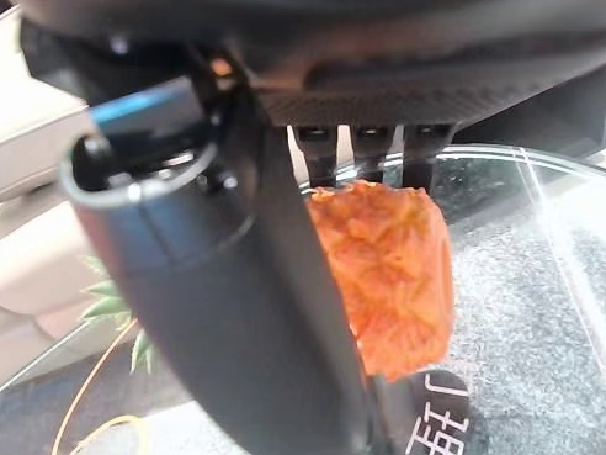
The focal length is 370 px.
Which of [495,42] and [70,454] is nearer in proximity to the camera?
[495,42]

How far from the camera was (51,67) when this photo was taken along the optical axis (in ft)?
0.165

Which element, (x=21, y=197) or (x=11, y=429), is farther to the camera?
(x=21, y=197)

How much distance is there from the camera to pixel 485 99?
6.0cm

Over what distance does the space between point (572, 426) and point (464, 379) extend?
42 millimetres

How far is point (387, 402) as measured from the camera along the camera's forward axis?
172 mm

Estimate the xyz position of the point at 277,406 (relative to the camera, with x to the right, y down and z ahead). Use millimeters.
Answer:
(-5, 32, 68)

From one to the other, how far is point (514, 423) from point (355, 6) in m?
0.164

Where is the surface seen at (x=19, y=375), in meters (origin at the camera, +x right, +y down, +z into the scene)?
(-0.229, 0.120, 0.319)

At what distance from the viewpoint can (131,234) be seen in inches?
1.92

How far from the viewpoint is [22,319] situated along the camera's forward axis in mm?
615

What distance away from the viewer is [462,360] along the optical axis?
16.7 centimetres

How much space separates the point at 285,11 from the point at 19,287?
2.224ft

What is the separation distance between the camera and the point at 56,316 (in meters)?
0.618

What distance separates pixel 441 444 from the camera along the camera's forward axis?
151 mm

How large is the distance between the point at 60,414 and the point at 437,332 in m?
0.286

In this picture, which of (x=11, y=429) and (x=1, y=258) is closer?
(x=11, y=429)

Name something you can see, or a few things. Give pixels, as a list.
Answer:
- orange pineapple (386, 276)
